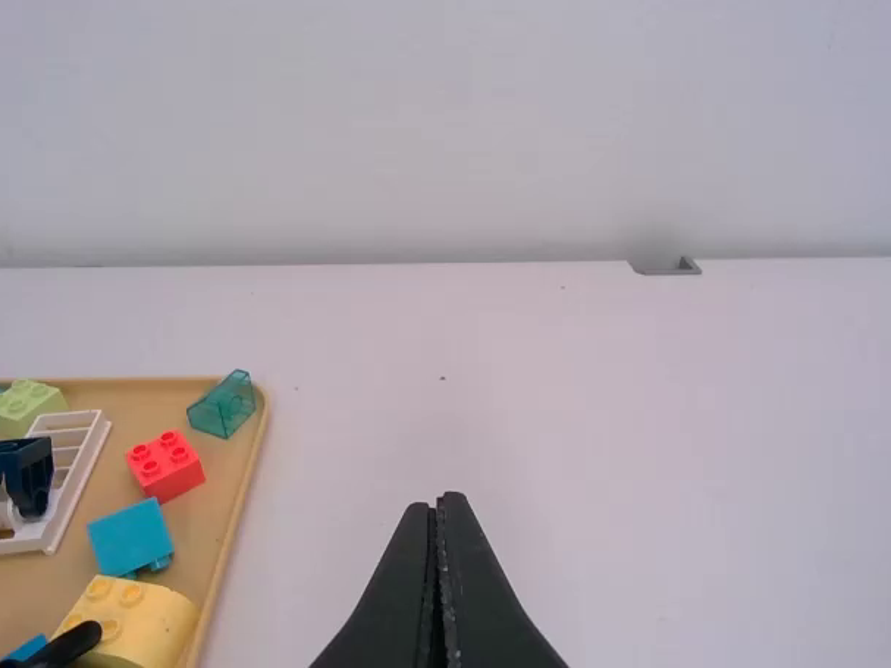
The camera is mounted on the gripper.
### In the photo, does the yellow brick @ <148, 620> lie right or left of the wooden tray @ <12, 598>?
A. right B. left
A

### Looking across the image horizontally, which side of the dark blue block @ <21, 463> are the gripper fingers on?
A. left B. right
B

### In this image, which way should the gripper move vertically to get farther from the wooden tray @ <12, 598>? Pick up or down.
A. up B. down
A

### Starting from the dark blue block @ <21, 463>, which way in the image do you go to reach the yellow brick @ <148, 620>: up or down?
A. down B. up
A

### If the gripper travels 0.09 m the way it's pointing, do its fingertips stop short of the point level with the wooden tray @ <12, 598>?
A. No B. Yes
B

